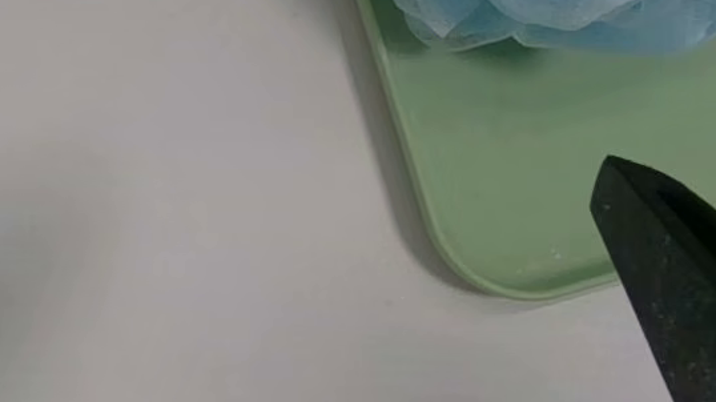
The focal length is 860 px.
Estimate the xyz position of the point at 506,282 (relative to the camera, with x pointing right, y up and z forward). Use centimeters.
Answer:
(4.8, -2.8, 30.4)

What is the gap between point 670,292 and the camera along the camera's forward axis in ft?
0.370

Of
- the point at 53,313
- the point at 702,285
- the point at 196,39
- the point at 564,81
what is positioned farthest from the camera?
the point at 564,81

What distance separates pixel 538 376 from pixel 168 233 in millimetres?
133

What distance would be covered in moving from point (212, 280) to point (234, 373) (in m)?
0.032

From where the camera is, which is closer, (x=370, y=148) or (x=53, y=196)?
(x=53, y=196)

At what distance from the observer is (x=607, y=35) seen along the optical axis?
0.272m

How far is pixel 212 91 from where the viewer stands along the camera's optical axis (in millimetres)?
297

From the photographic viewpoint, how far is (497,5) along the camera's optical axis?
261 millimetres

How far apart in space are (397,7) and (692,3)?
96 mm

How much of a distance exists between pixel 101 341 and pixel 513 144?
15.7cm

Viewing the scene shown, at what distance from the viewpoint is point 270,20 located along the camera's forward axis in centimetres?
30.7

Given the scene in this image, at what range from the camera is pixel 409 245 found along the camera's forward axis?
0.990 feet

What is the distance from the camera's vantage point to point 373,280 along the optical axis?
297mm

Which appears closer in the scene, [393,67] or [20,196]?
[20,196]

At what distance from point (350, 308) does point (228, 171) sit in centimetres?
6.2

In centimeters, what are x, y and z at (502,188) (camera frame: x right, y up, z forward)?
(4.8, 0.4, 31.0)

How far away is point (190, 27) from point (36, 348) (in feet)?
0.404

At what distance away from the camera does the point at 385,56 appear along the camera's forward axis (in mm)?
304

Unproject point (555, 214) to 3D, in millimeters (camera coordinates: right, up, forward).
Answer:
(66, -5, 313)

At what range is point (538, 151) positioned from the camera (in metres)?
0.316

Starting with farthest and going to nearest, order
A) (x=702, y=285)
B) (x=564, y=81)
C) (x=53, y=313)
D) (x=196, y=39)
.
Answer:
(x=564, y=81)
(x=196, y=39)
(x=53, y=313)
(x=702, y=285)
